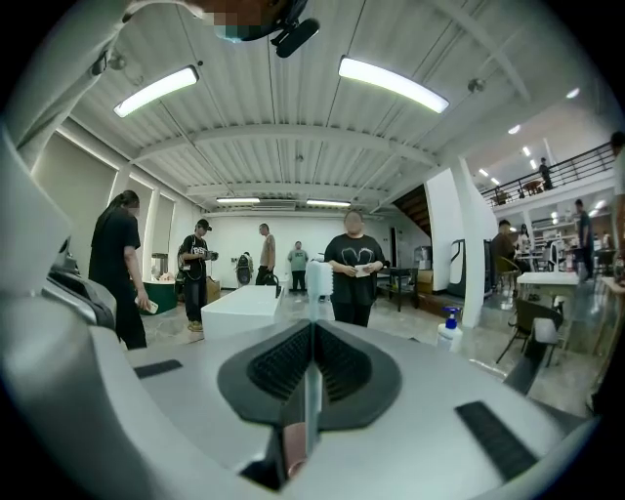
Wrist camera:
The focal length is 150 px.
So how far away from us is point (358,367) in this picture? A rough figure will do.
0.06 meters
